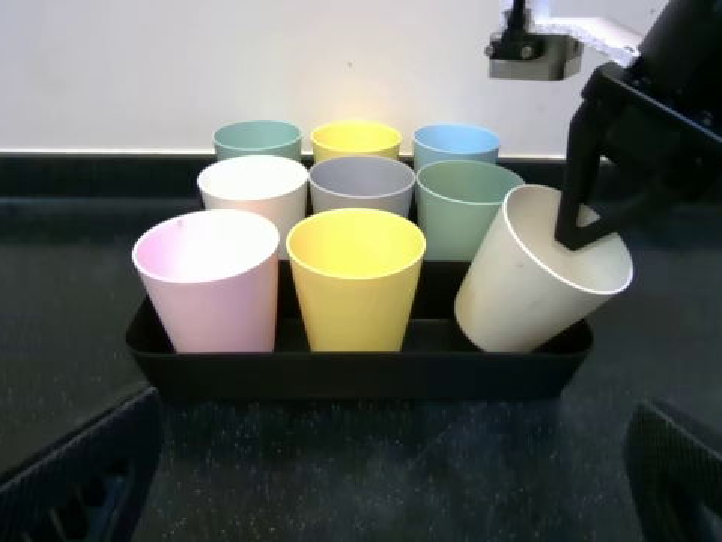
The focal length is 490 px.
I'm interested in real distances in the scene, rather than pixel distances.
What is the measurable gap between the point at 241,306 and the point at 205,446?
78 mm

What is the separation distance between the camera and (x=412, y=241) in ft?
0.89

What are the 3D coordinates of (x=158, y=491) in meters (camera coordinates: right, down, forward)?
(-0.098, 0.107, 0.235)

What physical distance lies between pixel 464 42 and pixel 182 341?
1.118 ft

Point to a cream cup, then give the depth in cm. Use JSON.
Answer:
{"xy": [537, 279], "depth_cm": 23.7}

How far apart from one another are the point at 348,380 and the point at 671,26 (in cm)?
22.1

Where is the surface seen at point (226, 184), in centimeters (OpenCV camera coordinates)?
(-9.6, -6.2, 34.9)

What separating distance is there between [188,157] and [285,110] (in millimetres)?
103

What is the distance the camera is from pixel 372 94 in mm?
445

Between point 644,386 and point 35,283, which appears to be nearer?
point 644,386

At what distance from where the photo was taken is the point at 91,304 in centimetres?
35.4

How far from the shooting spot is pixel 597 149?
0.23 metres

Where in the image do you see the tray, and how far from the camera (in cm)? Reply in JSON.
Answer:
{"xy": [348, 374], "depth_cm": 26.2}

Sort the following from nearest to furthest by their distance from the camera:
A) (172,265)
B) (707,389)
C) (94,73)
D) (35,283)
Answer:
(172,265)
(707,389)
(35,283)
(94,73)

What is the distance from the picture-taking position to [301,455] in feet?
0.83

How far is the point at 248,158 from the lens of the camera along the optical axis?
0.36 m

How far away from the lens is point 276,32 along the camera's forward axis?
418mm

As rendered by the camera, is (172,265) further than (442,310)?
No

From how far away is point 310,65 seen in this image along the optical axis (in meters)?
0.43
